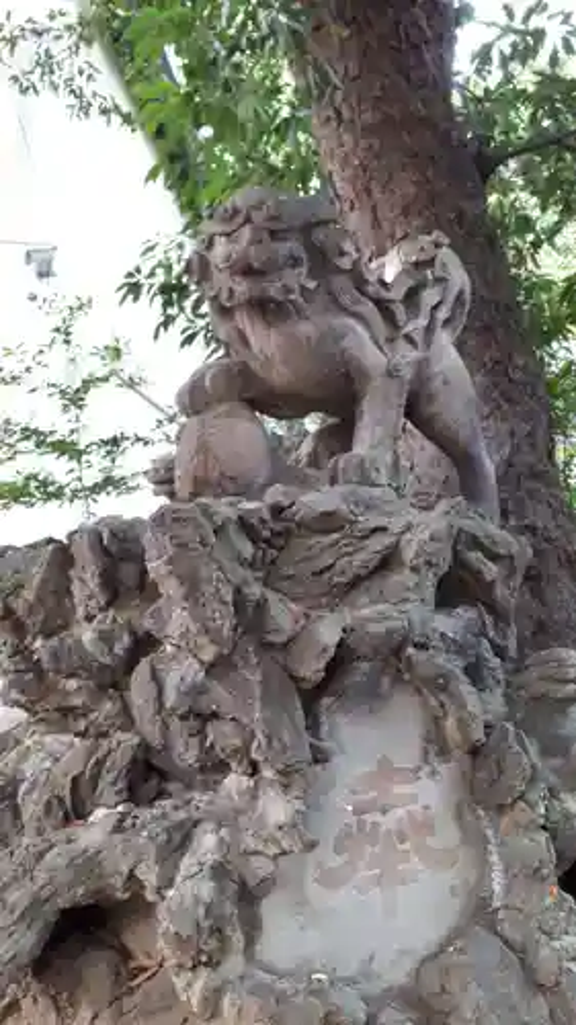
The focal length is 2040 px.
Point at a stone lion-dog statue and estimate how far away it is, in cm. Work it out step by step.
Position in the image: (337, 339)
Edges: (206, 228), (497, 490)
Apparent size = √((497 − 206)² + (490 − 228)²) = 392 px
True size ≈ 85.0 cm
Depth = focal length × true size / apparent size = 2040 × 85.0 / 392 = 442.3 cm
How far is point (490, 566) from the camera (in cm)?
416.3
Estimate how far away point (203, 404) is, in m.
4.466
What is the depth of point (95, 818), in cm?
374.3
